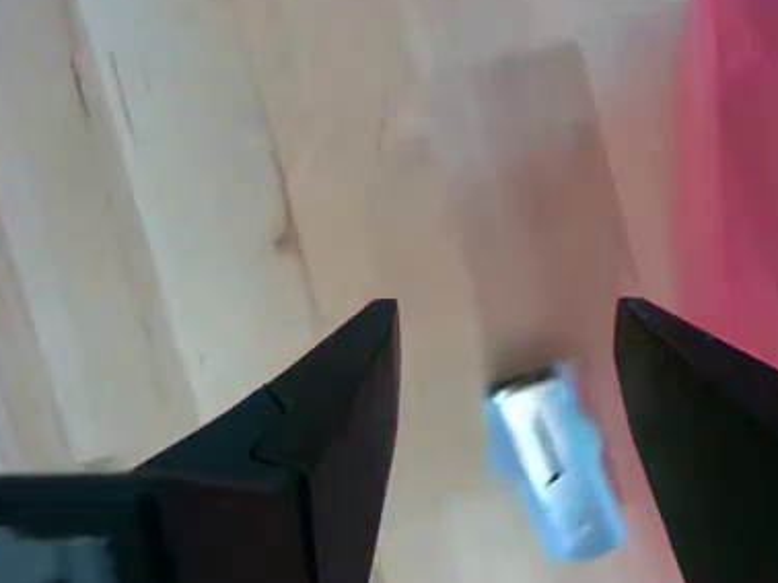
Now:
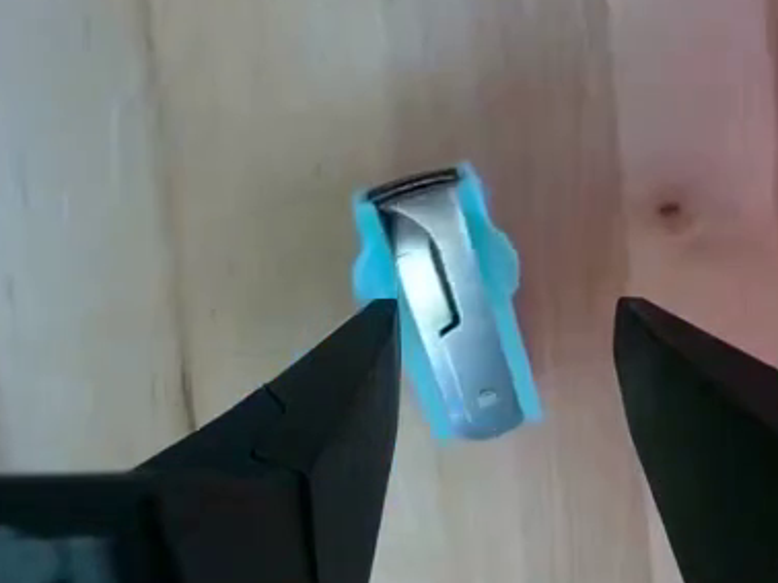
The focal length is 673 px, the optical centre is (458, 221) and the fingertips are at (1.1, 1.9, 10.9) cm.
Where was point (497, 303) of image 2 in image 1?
[583, 463]
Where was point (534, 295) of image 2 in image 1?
[613, 456]
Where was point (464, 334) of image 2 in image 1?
[566, 482]
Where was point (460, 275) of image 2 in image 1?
[560, 440]
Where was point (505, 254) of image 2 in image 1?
[584, 427]
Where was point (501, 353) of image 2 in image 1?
[592, 493]
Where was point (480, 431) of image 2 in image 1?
[582, 555]
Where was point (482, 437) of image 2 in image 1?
[585, 560]
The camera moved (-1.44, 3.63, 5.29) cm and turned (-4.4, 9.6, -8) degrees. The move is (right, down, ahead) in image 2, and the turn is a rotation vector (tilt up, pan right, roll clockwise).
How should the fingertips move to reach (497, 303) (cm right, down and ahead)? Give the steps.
Match in image 1: (583, 463)
Lens distortion: small
With the camera's turn undone = (583, 463) rotated by (4.4, -9.6, 8) degrees = (438, 410)
Disparity in y = 410 - 303 = 107 px
Pixels from centre = 410 - 221 = 189 px
Depth = (focal length * move down - pixels from centre * move ahead) / disparity = (673 * 3.63 - 189 * 5.29) / 107 = (2442.99 - 999.81) / 107 = 1443.18 / 107 = 13.5 cm
Right of the camera = (x - centre x) * depth / focal length = (497 - 458) * 13.5 / 673 = 0.8 cm
Down from the camera = (y - centre y) * depth / focal length = (303 - 221) * 13.5 / 673 = 1.6 cm
Offset = (right, down, depth) - fingertips = (0.8, 1.6, 13.5) - (1.1, 1.9, 10.9) = (-0.3, -0.3, 2.6) cm
If I closed now, would that point be between the fingertips? no
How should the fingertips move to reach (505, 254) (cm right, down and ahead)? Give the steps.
Match in image 1: (584, 427)
Lens distortion: small
With the camera's turn undone = (584, 427) rotated by (4.4, -9.6, 8) degrees = (444, 377)
Disparity in y = 377 - 254 = 123 px
Pixels from centre = 377 - 221 = 156 px
Depth = (focal length * move down - pixels from centre * move ahead) / disparity = (673 * 3.63 - 156 * 5.29) / 123 = (2442.99 - 825.24) / 123 = 1617.75 / 123 = 13.2 cm
Right of the camera = (x - centre x) * depth / focal length = (505 - 458) * 13.2 / 673 = 0.9 cm
Down from the camera = (y - centre y) * depth / focal length = (254 - 221) * 13.2 / 673 = 0.6 cm
Offset = (right, down, depth) - fingertips = (0.9, 0.6, 13.2) - (1.1, 1.9, 10.9) = (-0.2, -1.3, 2.3) cm
If I closed now, would that point be between the fingertips? no
